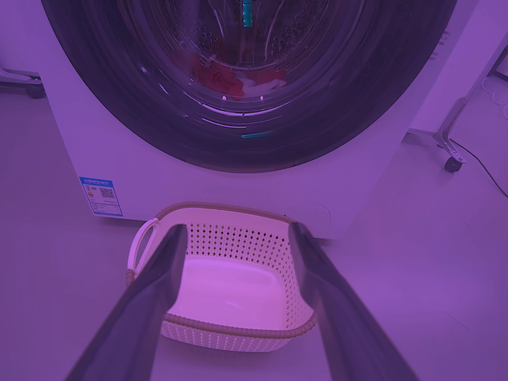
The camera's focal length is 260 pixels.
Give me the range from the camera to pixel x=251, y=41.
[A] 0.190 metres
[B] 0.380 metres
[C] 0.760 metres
B
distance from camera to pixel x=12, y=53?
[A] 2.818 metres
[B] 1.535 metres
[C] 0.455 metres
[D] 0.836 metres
D
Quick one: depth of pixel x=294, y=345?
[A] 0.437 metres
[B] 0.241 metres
A
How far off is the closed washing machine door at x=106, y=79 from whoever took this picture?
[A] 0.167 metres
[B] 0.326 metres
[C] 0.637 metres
B
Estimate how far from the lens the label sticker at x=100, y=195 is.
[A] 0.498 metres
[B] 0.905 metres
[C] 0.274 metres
A
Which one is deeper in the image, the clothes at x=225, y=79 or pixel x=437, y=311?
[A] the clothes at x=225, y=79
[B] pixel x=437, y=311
B
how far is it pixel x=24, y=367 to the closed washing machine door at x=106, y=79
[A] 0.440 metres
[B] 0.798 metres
A
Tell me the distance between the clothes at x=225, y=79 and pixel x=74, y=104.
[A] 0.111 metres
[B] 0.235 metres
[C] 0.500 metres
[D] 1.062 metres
B
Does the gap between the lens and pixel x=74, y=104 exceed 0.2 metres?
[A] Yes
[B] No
A
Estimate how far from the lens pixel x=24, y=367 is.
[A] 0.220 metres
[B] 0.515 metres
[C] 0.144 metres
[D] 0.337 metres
D
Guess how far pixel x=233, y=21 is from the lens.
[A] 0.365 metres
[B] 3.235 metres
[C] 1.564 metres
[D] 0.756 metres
A
